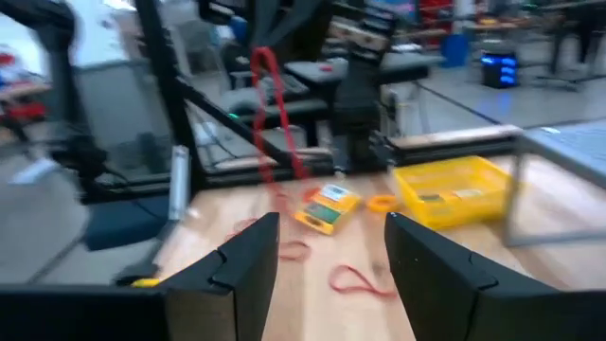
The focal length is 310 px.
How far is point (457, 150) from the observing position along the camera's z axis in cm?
65.2

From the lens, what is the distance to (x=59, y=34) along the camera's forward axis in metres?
0.601

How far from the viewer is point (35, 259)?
199.0 centimetres

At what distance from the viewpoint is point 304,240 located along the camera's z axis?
468 millimetres

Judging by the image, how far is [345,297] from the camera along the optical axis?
0.359 metres

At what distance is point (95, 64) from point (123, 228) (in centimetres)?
81.6

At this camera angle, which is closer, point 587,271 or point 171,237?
point 587,271

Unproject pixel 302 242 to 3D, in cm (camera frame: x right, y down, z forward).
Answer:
(-0.1, 10.6, 46.4)

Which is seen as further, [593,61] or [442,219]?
[593,61]

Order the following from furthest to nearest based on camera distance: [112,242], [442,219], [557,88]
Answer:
[557,88] → [112,242] → [442,219]

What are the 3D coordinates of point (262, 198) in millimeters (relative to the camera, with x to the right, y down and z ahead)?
(-80, 53, 607)

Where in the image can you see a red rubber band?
(275,114)

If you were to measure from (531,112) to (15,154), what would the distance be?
5.668 metres

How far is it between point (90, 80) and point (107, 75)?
7.6cm

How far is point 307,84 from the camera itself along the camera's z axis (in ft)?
3.573

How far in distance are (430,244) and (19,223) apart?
3390 millimetres

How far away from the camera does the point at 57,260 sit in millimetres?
1941

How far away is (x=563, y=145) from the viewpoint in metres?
0.297
